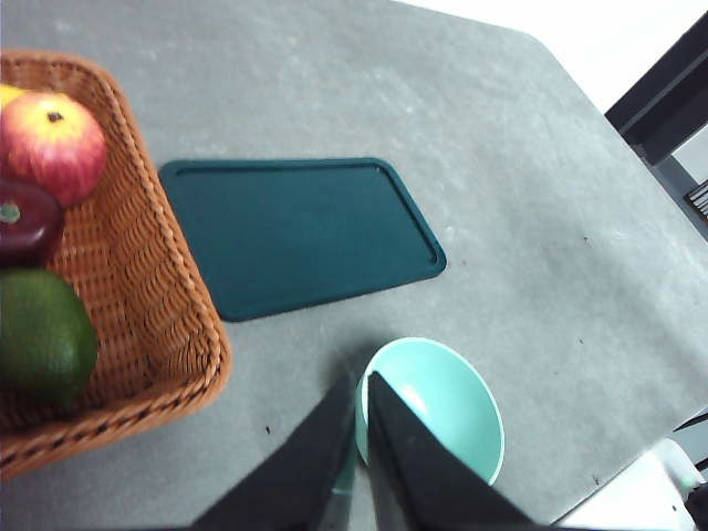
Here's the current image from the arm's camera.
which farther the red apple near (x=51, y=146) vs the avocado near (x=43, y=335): The red apple.
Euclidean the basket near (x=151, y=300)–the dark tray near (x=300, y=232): 16.4 cm.
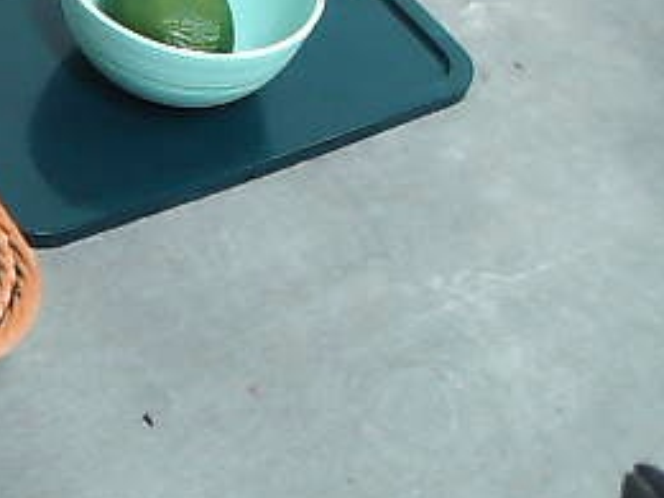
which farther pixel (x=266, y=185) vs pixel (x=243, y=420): Pixel (x=266, y=185).
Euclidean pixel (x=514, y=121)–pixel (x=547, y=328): 12.8 cm.
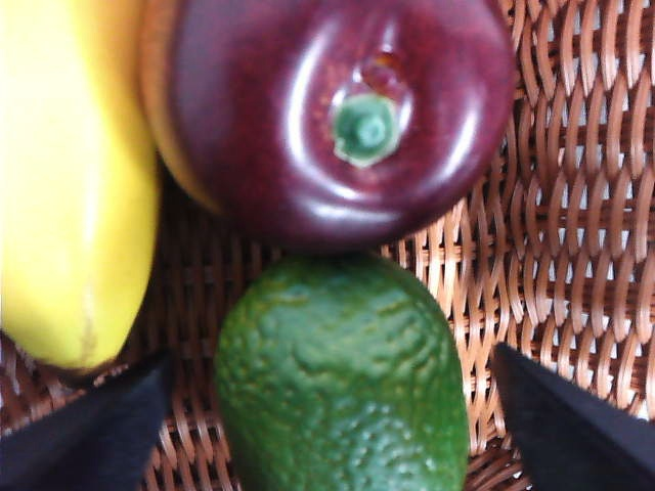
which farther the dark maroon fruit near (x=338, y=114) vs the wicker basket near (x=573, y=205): The wicker basket.
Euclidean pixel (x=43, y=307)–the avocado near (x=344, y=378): 6.3 cm.
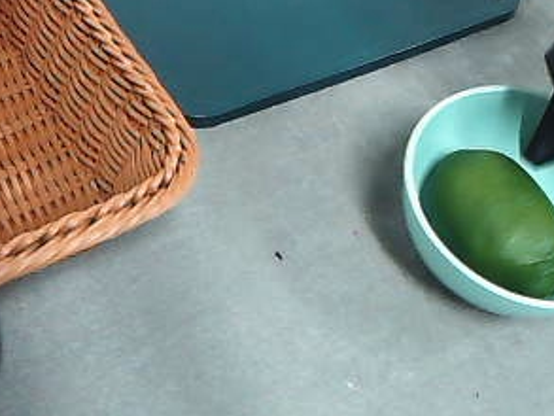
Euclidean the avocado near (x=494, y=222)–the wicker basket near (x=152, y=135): 16.4 cm.
